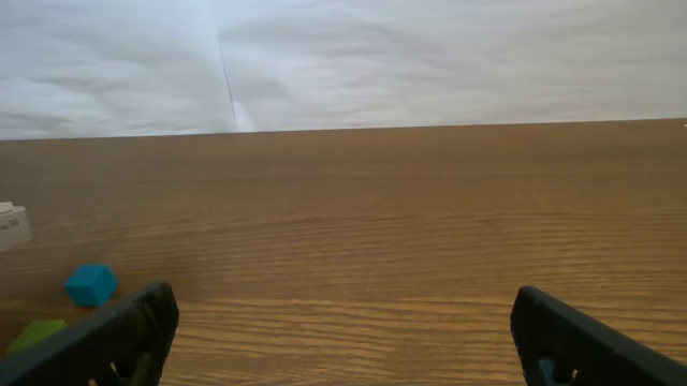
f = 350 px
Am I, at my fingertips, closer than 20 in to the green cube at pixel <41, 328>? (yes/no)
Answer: Yes
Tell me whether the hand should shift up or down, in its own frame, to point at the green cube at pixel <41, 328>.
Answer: down
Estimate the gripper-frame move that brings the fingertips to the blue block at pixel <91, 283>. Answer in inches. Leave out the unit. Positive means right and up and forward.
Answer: (-8.9, -5.6, 6.3)
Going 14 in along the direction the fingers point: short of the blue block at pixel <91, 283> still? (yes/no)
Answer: No
